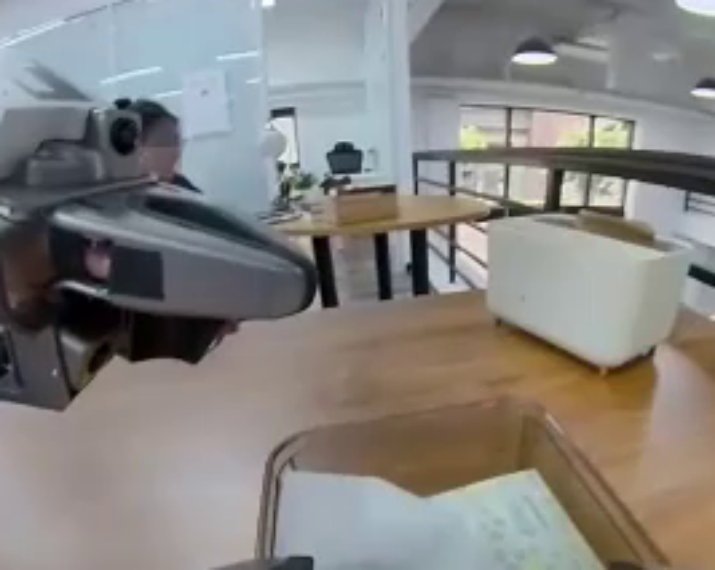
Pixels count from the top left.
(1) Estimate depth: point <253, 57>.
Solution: Around 129.3 in
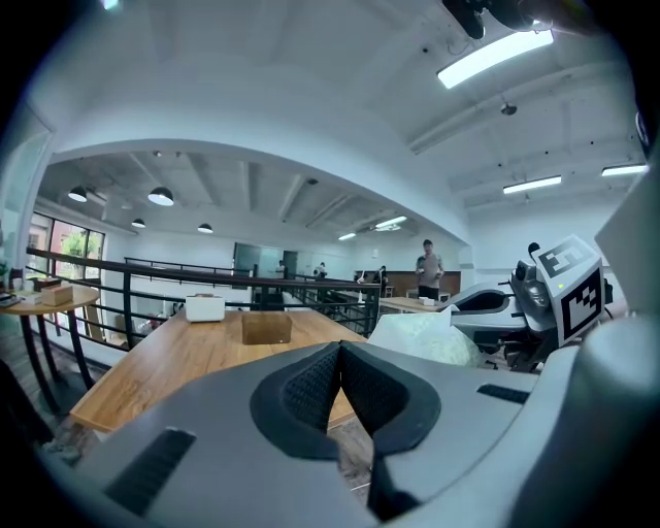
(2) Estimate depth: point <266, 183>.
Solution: Around 183.4 in
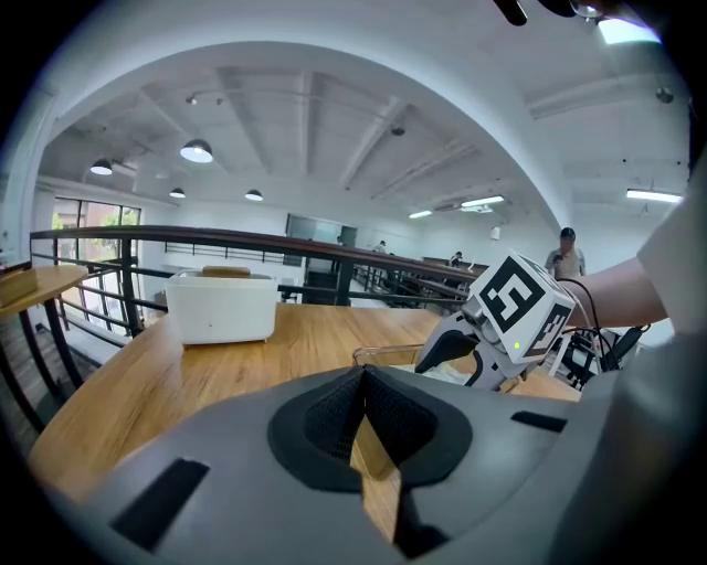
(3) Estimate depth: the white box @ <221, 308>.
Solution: Around 10.4 in
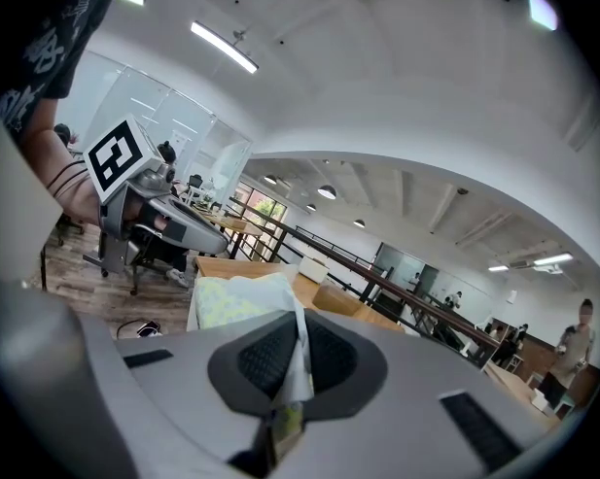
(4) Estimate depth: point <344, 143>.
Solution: Around 72.5 in
